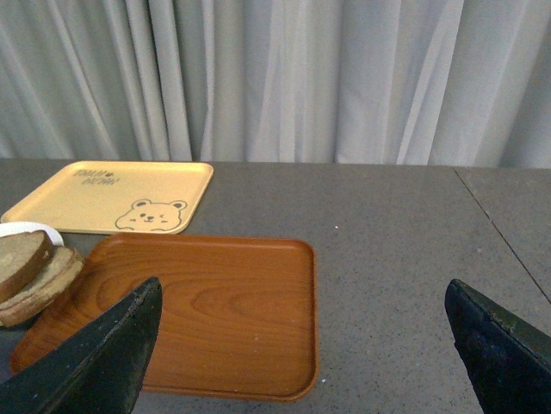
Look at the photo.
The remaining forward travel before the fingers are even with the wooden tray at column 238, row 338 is 17.0 cm.
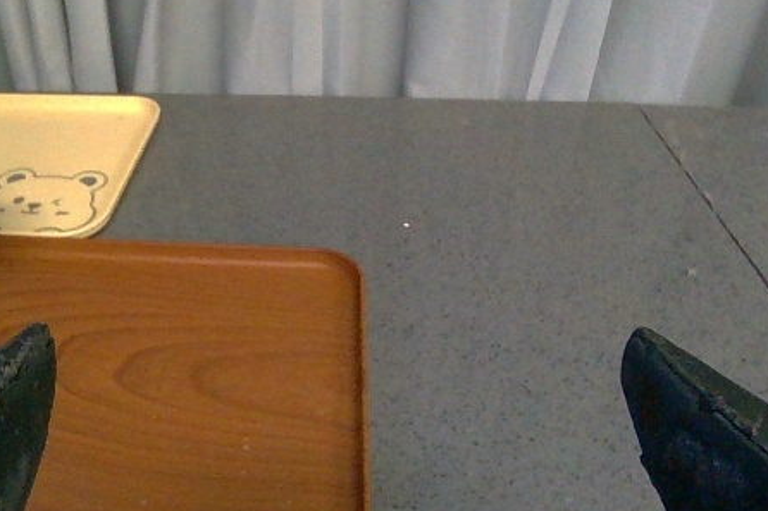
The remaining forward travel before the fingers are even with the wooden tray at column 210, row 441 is 17.3 cm.
